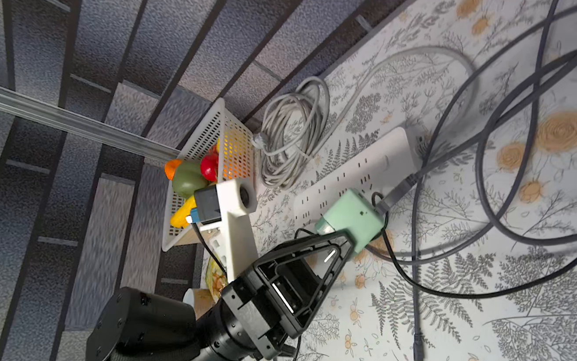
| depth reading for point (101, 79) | 28.2 inches. |
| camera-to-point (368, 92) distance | 18.9 inches. |
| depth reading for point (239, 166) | 27.0 inches. |
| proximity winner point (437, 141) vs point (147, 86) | Point (437, 141). |
